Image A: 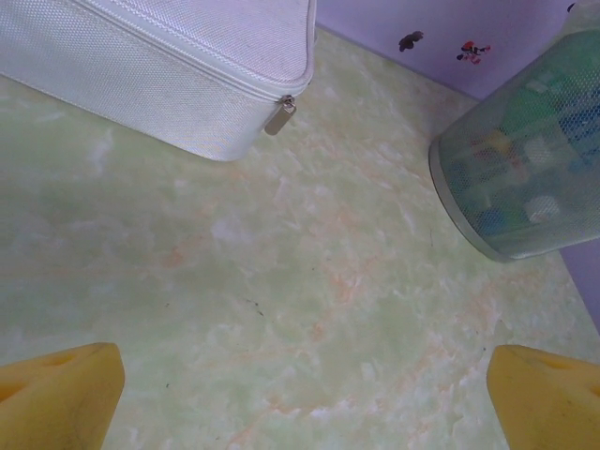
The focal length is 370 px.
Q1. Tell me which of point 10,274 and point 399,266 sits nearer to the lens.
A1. Point 10,274, I think.

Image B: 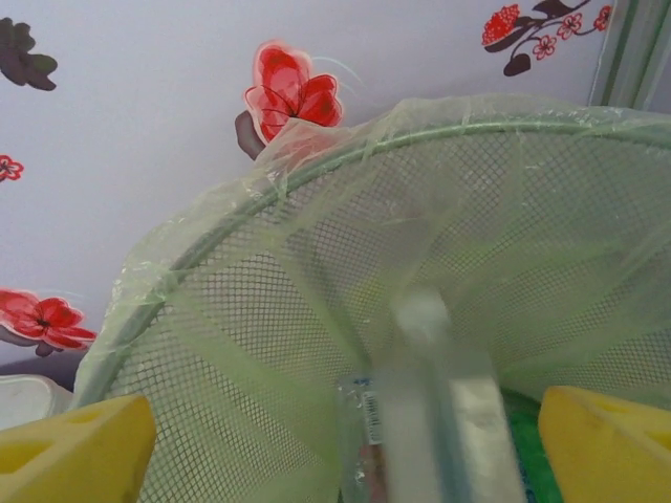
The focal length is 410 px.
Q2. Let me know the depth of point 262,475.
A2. 220 mm or so.

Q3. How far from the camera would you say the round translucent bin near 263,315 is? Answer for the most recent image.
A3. The camera is 194 mm from the round translucent bin near 263,315.

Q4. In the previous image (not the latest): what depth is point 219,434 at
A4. Somewhere near 219 mm.

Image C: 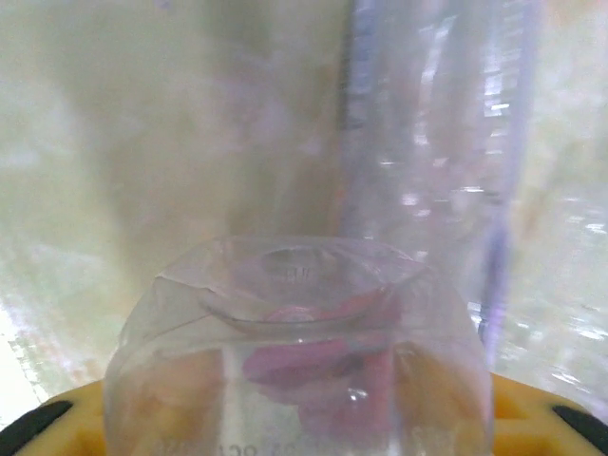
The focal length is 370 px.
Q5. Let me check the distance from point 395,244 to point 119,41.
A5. Estimated: 124 mm.

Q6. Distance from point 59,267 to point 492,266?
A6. About 194 mm apart.

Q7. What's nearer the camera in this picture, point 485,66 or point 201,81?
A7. It's point 201,81.

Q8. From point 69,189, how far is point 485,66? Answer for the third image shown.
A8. They're about 167 mm apart.

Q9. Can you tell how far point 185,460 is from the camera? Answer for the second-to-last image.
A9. Somewhere near 167 mm.

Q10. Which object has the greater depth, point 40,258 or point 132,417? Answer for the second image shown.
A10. Point 40,258 lies farther out.

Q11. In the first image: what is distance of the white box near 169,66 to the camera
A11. Somewhere near 221 mm.

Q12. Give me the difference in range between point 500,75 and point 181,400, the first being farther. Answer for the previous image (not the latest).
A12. 173 mm.

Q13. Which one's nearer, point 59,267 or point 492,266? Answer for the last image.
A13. Looks like point 59,267.

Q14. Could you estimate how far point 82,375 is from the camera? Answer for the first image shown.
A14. The depth is 81 mm.

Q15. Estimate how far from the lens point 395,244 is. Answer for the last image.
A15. That's 163 mm.

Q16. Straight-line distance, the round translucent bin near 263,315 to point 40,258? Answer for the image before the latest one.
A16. Roughly 281 mm.

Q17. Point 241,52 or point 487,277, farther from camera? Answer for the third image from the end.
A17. Point 487,277 is farther.

